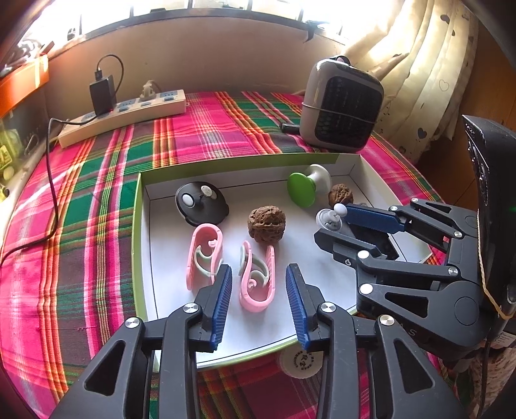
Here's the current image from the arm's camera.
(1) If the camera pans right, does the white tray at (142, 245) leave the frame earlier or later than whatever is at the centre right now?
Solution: earlier
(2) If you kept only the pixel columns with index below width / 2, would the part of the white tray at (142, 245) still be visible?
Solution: yes
